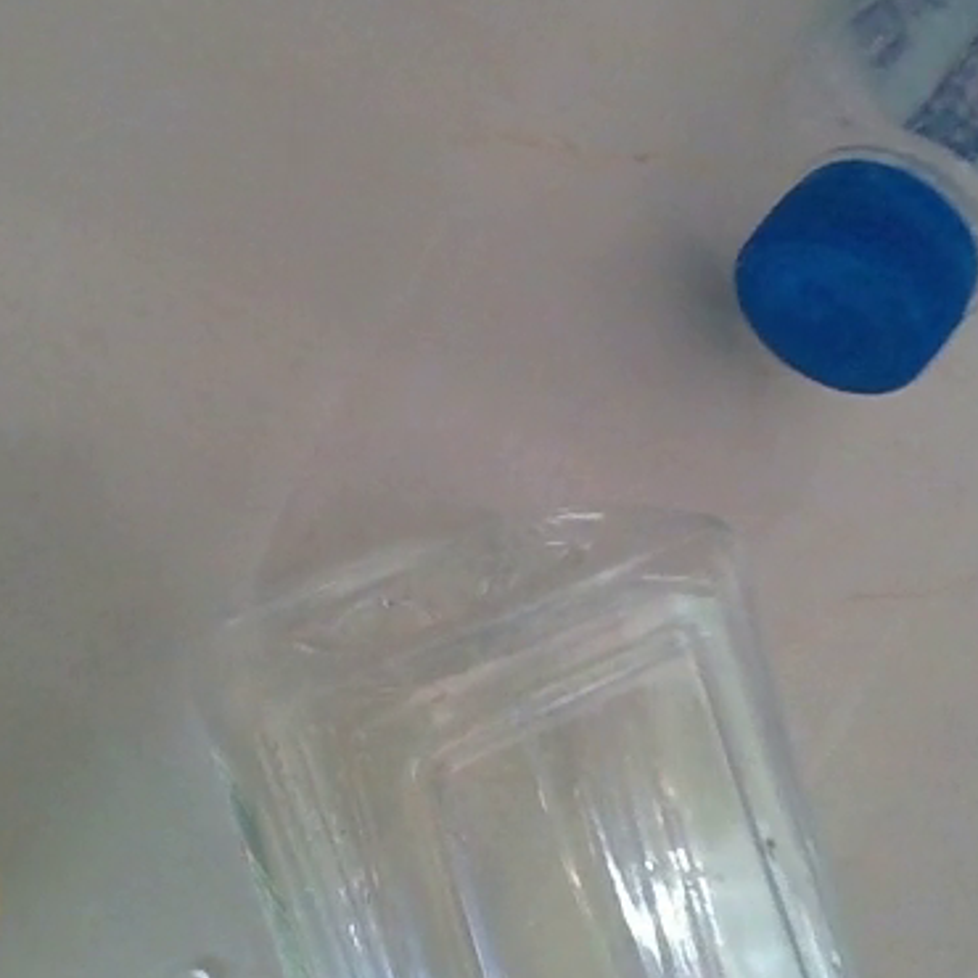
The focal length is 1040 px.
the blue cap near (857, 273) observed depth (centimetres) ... 14.1
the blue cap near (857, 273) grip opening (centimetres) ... 3.0
